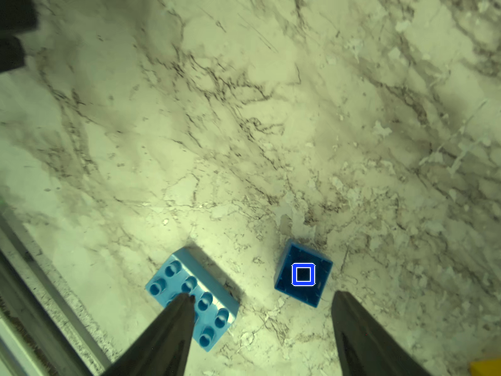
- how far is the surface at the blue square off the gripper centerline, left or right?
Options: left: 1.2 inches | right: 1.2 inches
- right: 1.2 inches
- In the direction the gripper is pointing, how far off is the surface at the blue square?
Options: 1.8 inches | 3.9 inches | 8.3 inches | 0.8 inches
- 1.8 inches
